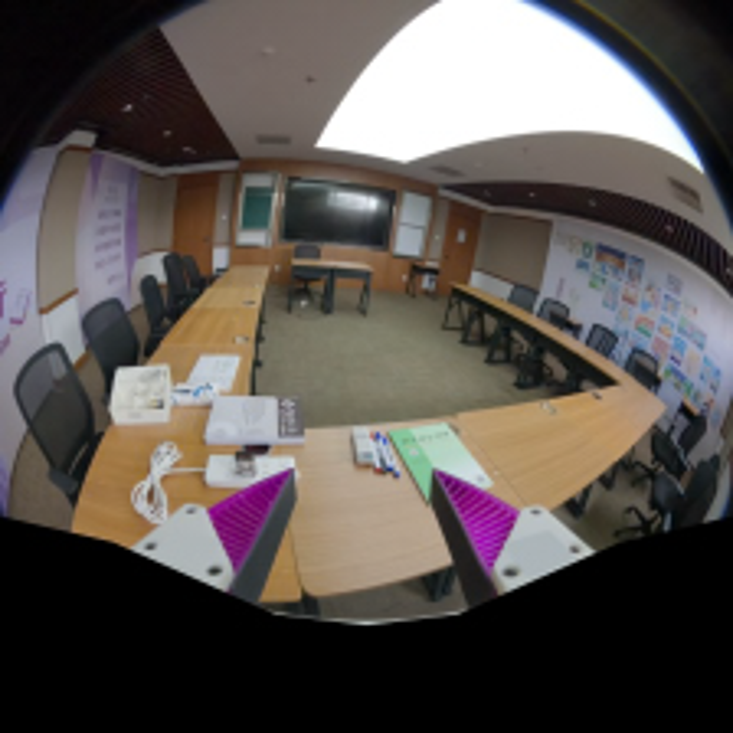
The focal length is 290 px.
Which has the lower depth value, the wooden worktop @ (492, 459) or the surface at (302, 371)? the wooden worktop @ (492, 459)
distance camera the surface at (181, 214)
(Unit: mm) 4221 millimeters
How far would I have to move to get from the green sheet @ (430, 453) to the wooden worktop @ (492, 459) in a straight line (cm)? 20.7 centimeters
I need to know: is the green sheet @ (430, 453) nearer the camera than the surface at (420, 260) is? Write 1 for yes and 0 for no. 1
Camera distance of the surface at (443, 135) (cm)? 230.4 centimeters
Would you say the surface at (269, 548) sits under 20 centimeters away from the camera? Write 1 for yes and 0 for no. 1
